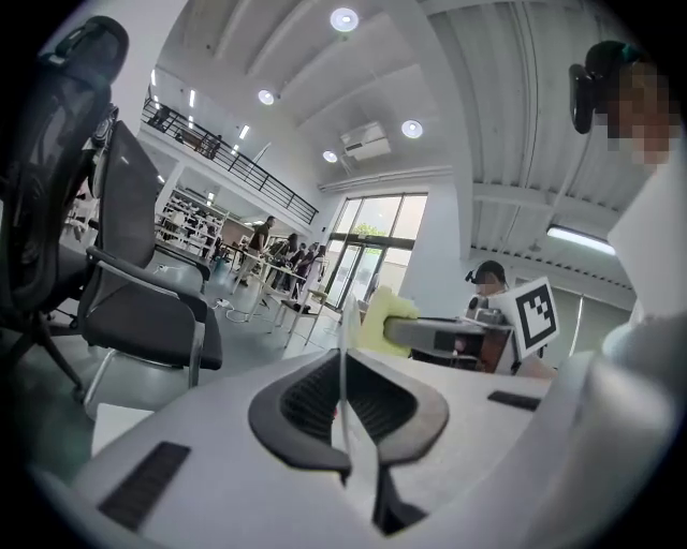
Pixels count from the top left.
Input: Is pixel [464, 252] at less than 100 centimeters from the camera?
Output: no
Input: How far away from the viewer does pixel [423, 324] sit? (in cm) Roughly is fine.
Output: 15 centimeters
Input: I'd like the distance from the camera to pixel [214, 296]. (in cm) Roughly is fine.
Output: 197 centimeters
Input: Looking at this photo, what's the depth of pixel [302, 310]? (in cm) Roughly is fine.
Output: 167 centimeters
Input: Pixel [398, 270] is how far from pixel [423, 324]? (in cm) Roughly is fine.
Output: 449 centimeters
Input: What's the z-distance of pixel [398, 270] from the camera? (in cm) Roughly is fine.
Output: 436 centimeters
